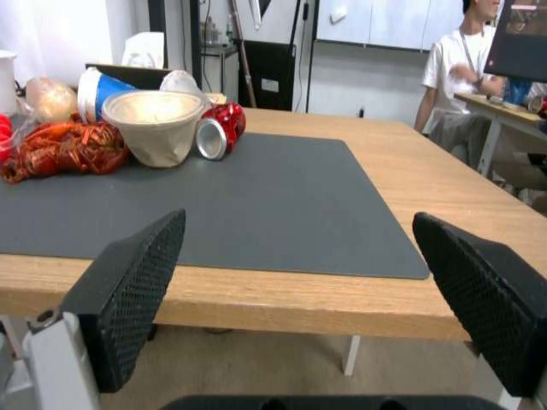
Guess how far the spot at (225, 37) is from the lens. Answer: About 2.161 meters from the camera.
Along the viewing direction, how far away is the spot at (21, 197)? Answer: About 0.333 meters.
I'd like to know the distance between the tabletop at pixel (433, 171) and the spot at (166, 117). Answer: About 0.495 meters, straight-line.
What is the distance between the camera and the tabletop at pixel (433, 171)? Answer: 0.498 meters from the camera.
